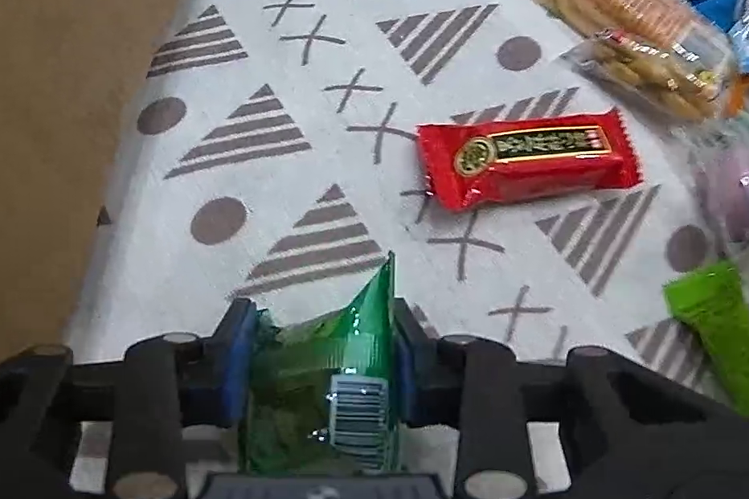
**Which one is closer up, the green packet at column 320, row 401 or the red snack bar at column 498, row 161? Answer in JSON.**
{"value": "green packet"}

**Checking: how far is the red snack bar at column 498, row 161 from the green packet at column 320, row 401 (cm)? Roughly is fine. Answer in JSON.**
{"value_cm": 9}

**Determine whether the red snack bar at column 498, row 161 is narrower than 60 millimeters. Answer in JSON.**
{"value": true}

